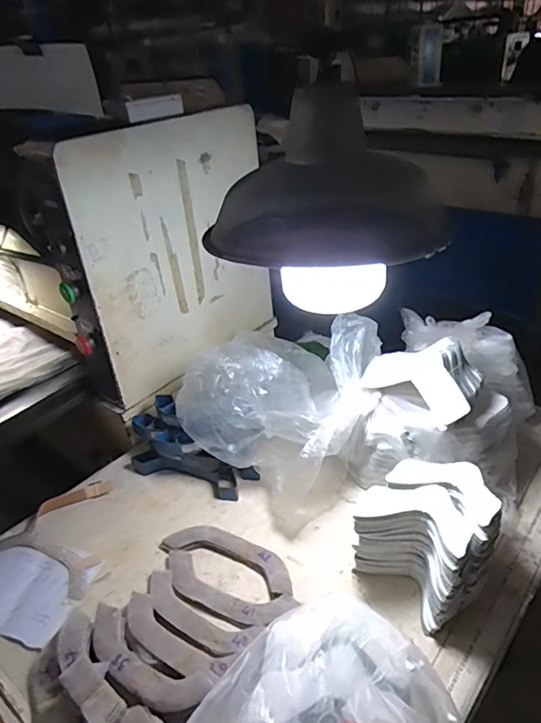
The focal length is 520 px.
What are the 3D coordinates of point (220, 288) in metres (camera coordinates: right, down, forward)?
(-0.109, -0.159, 1.136)

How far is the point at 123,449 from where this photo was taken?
1.081 metres

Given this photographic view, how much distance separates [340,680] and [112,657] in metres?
0.349

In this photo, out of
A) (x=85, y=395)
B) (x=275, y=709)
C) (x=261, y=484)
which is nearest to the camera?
(x=275, y=709)

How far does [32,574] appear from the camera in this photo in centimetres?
85.4

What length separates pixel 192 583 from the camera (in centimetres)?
79.4

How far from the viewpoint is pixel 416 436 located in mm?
834

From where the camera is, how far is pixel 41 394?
41.79 inches

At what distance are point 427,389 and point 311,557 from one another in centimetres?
32.1

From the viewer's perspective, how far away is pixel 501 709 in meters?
1.361

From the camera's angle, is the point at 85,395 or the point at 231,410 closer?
the point at 231,410

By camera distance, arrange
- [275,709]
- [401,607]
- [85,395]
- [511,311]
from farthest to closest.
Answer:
1. [511,311]
2. [85,395]
3. [401,607]
4. [275,709]

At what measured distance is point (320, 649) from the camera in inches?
21.07

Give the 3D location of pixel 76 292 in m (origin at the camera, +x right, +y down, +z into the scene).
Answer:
(-0.343, -0.122, 0.924)

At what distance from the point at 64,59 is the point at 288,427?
23.67 inches

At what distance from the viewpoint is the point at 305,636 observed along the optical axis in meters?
0.547

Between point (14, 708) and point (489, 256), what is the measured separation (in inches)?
66.52

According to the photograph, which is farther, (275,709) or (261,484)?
(261,484)

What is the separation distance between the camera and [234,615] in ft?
2.432

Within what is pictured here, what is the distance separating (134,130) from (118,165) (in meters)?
0.070

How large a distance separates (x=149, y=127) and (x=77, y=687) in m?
0.834

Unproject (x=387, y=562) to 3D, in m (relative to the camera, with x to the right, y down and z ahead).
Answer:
(0.174, 0.298, 0.775)
